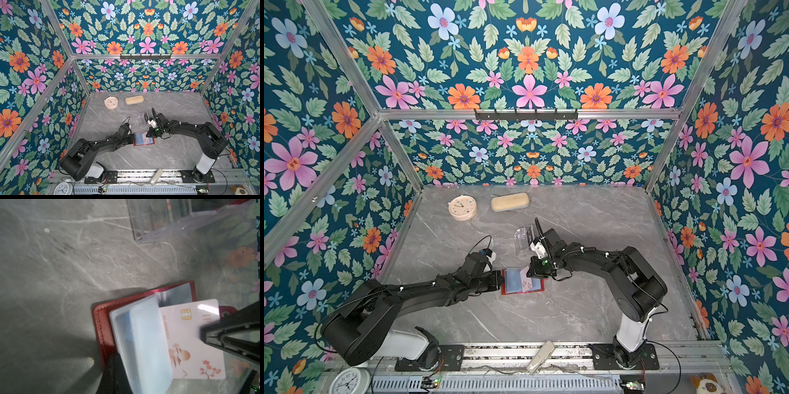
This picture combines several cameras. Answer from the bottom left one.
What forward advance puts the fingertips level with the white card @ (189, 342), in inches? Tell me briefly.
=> 0.9 inches along the approach axis.
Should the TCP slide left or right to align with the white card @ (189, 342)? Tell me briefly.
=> For the white card @ (189, 342), it's right.
